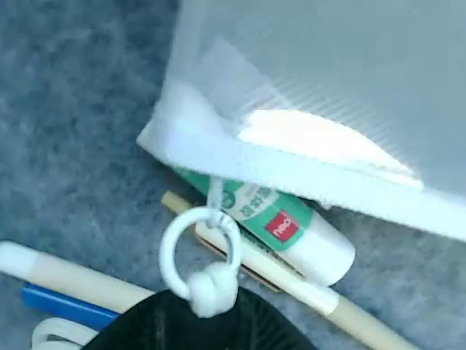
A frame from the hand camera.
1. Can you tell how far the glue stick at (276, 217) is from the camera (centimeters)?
13.3 cm.
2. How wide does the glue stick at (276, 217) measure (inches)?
0.7 in.
